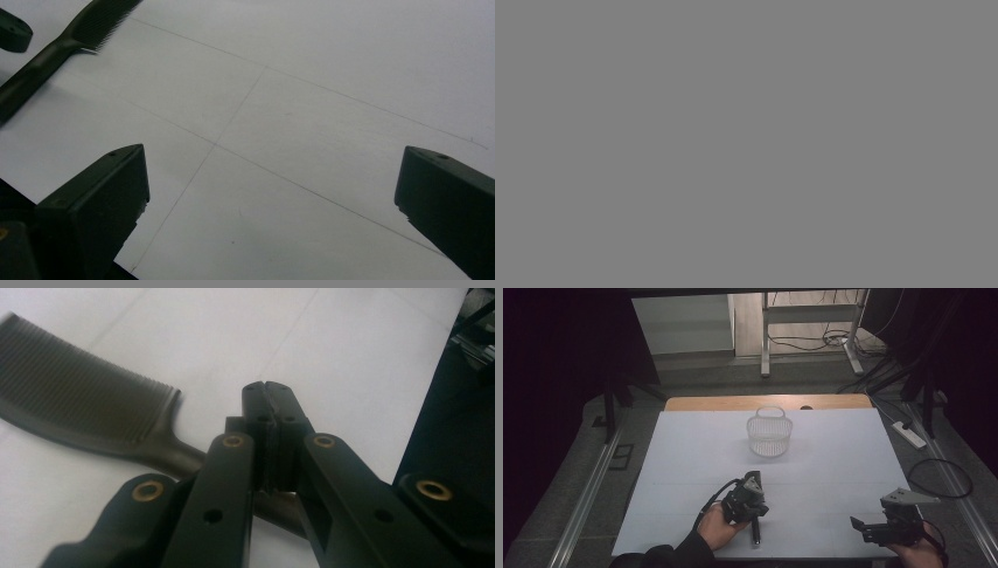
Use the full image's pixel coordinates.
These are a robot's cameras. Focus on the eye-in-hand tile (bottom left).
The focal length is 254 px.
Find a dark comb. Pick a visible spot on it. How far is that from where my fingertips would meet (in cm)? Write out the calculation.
Where the fingertips would meet: pixel (259, 416), depth: about 10.8 cm
Dark comb: pixel (87, 404), depth: about 13.6 cm
Ahead = object depth - fingertip depth = 13.6 - 10.8 = 2.8 cm
Right of the fingertips: about -9.1 cm
Down from the fingertips: about -0.8 cm
Straight-line distance = sqrt(ahead^2 + right^2 + down^2) = sqrt(2.8^2 + (-9.1)^2 + (-0.8)^2) = 9.6 cm
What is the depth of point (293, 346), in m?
0.173
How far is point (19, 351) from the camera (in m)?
0.138
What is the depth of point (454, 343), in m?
0.255
